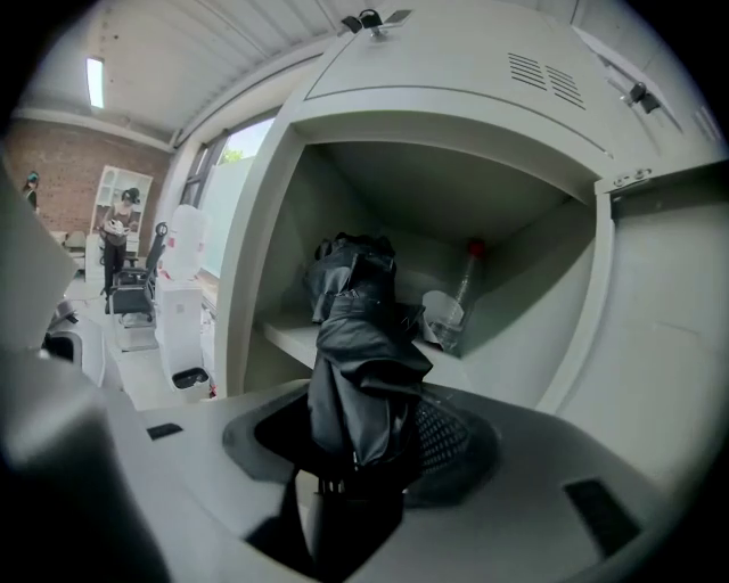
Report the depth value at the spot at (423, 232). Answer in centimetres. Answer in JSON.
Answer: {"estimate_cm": 37.4}
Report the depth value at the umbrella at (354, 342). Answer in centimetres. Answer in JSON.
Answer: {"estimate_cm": 8.6}
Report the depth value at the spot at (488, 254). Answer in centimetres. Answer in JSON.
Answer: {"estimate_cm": 31.2}
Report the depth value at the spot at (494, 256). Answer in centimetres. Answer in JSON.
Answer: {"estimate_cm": 27.4}
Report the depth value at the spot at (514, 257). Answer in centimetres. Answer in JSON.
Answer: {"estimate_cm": 19.8}
